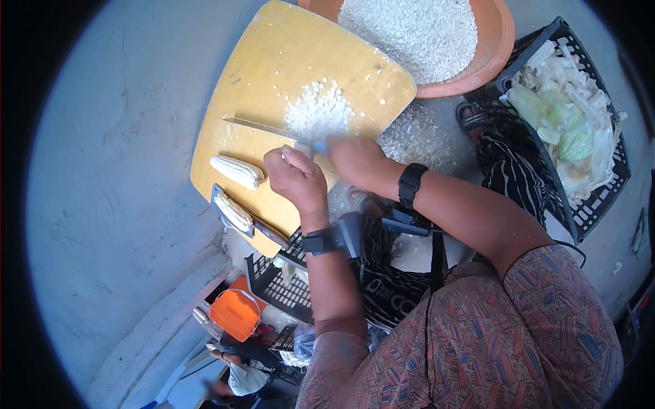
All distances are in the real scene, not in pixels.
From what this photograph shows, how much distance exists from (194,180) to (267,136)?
1.116 feet

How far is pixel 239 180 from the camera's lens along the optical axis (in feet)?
1.371

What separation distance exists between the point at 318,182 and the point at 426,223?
0.522 feet

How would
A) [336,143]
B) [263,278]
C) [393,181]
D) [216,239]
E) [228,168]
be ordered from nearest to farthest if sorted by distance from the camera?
[393,181], [336,143], [228,168], [263,278], [216,239]

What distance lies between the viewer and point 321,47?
11.24 inches

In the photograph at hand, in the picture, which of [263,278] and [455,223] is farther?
[263,278]

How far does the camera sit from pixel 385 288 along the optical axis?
381 millimetres

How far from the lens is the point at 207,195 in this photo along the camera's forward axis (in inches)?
21.54

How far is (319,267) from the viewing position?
0.313 metres

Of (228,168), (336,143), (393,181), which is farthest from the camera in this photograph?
(228,168)

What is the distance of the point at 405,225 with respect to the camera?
0.273 m

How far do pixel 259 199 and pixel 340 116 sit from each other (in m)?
0.293

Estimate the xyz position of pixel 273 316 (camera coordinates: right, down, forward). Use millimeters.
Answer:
(-558, 771, 1412)

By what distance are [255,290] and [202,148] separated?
597 mm

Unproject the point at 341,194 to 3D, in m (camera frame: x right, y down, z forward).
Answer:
(-0.018, -0.081, 0.761)

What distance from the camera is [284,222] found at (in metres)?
0.515

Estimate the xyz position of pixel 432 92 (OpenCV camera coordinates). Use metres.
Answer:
(0.183, -0.264, 0.360)

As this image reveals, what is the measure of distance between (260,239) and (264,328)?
136.4 centimetres

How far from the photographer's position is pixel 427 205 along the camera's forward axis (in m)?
0.235

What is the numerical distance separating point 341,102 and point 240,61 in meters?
0.268

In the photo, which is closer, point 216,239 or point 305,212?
point 305,212

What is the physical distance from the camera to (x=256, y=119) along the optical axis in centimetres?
39.1

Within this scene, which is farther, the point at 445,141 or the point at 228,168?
the point at 445,141
